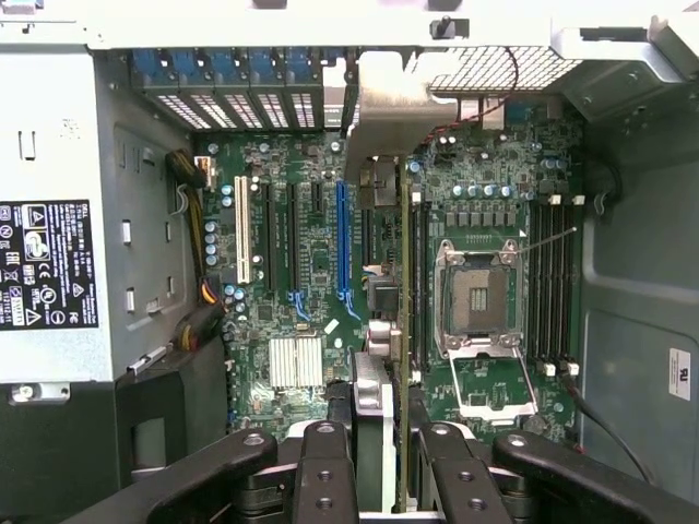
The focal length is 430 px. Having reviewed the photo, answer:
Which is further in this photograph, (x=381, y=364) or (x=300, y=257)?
(x=300, y=257)

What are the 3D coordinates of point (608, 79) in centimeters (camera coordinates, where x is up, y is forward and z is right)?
(11.8, 26.6, 16.3)

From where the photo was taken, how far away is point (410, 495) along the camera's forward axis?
11.4 centimetres

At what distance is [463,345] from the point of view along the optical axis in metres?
0.367

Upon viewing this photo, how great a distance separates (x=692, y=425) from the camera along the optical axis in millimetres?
259

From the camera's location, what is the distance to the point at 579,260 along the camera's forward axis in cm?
37.2

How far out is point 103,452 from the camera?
0.220 meters

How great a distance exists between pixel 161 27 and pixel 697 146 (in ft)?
0.995

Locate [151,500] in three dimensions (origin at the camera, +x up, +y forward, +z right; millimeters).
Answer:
(-42, 77, -36)

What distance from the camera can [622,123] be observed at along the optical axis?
12.29 inches

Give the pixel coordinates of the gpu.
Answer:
(382, 296)

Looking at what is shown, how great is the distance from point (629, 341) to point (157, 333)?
1.100ft

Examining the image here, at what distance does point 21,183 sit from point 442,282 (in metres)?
0.294

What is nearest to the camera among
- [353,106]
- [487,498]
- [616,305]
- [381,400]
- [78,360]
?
[487,498]

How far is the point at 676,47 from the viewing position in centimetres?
22.0

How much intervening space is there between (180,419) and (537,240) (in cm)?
30.7

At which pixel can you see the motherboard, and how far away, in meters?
[296, 274], 0.358 meters

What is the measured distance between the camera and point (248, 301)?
1.191 ft

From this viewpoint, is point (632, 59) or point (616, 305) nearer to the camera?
point (632, 59)
